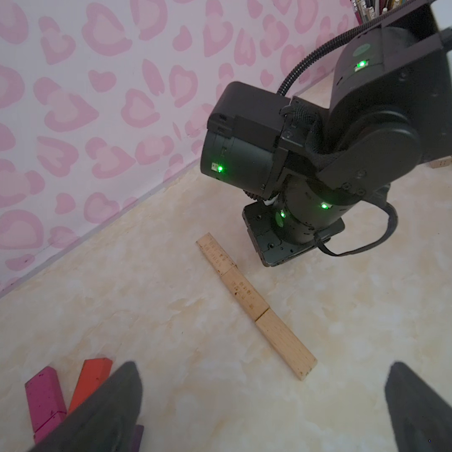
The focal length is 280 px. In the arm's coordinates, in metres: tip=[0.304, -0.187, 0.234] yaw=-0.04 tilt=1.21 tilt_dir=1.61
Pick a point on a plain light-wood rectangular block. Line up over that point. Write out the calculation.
Plain light-wood rectangular block: at (278, 334)
Going straight down, the gripper lands at: (309, 445)
Gap right in the picture ≈ -0.024 m
Gap up in the picture ≈ 0.093 m
Picture right, in the arm's axes = (cos(yaw), sin(yaw)) = (cos(-0.04), sin(-0.04)) = (0.999, -0.040)
Picture up, in the arm's axes = (-sin(yaw), cos(yaw)) = (0.040, 0.999)
Move = gap right × picture right + gap up × picture up = -0.024 × (0.999, -0.040) + 0.093 × (0.040, 0.999) = (-0.020, 0.094) m
New position = tip + move = (0.304, -0.187) + (-0.020, 0.094) = (0.284, -0.093) m
Distance to move = √((-0.020)² + 0.094²) = 0.096 m
Lined up already (within 0.02 m)? 0.096 ≥ 0.02, so no
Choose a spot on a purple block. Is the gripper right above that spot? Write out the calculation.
Purple block: at (43, 391)
Going straight down, the gripper lands at: (309, 445)
Gap right in the picture ≈ -0.300 m
Gap up in the picture ≈ 0.050 m
Picture right, in the arm's axes = (cos(yaw), sin(yaw)) = (cos(-0.04), sin(-0.04)) = (0.999, -0.040)
Picture up, in the arm's axes = (-sin(yaw), cos(yaw)) = (0.040, 0.999)
Move = gap right × picture right + gap up × picture up = -0.300 × (0.999, -0.040) + 0.050 × (0.040, 0.999) = (-0.298, 0.062) m
New position = tip + move = (0.304, -0.187) + (-0.298, 0.062) = (0.006, -0.125) m
Distance to move = √((-0.298)² + 0.062²) = 0.304 m
Lined up (within 0.02 m)? 0.304 ≥ 0.02, so no
